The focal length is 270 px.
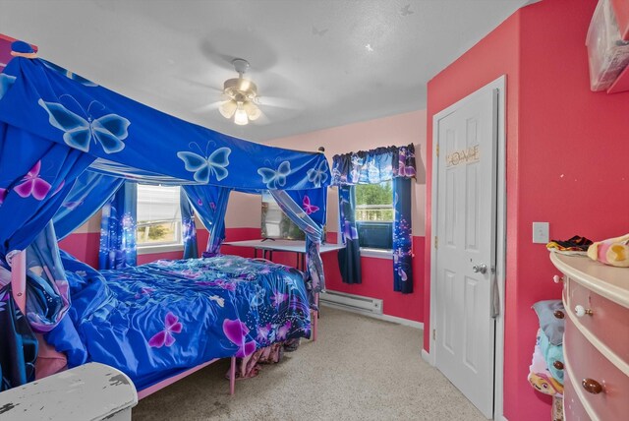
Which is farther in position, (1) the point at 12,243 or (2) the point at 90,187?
(2) the point at 90,187

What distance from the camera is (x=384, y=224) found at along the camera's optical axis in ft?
12.0

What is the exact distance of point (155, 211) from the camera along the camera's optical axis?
12.7 ft

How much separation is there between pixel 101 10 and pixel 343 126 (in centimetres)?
284

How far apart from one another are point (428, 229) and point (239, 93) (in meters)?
2.19

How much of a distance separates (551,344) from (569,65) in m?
1.56

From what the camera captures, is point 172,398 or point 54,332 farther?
point 172,398

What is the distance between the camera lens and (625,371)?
0.59 meters

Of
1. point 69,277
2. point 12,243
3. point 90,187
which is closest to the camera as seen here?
point 12,243

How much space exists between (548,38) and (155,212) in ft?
14.4

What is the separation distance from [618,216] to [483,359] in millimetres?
1157

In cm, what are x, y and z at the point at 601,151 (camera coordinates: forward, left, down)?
(153, -160, -33)

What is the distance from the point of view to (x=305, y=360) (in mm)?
2488

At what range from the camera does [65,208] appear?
1.97m

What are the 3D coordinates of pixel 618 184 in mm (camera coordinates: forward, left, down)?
(1493, -1654, -142)

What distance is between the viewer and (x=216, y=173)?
191 cm

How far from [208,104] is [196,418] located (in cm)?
299

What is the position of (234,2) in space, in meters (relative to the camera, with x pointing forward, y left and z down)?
(1.70, 0.49, -1.28)

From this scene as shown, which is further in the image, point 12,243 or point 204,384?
point 204,384

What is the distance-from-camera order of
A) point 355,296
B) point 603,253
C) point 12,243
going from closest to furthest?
point 603,253
point 12,243
point 355,296

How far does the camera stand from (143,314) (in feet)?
5.57

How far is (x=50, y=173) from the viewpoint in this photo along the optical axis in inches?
48.7

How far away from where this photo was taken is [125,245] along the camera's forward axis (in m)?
3.26
